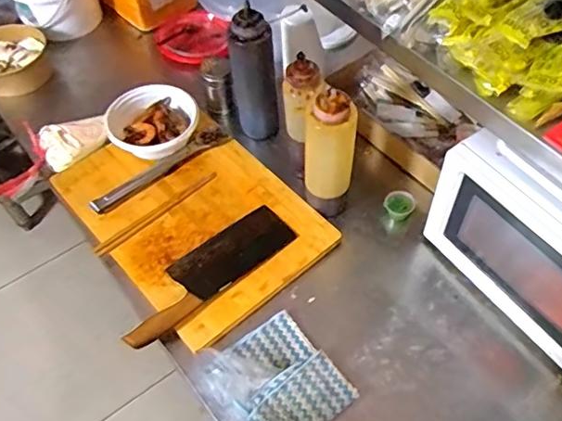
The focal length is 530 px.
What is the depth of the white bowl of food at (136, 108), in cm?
102.7
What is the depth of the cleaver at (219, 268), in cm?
88.3
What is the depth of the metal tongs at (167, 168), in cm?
100.8
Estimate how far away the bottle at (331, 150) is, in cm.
86.1
